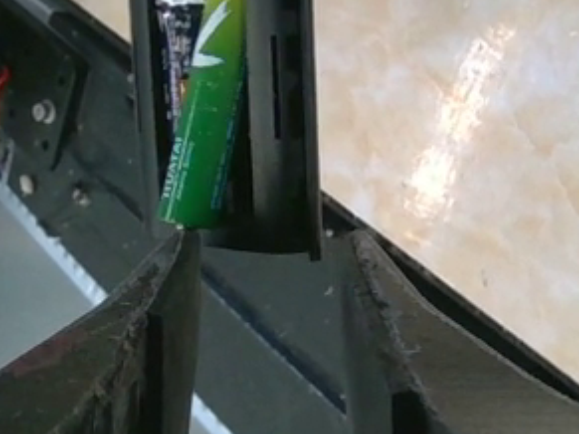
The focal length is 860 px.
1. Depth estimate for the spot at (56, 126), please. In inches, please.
It's roughly 18.6 in from the lens.
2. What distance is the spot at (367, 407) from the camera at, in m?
Its depth is about 0.109 m.
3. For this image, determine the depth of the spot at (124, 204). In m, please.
Somewhere near 0.445 m.
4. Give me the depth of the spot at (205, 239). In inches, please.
I'd estimate 5.9 in.
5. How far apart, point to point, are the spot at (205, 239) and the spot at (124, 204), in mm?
Approximately 304 mm.
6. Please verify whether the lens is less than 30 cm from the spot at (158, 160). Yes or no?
yes
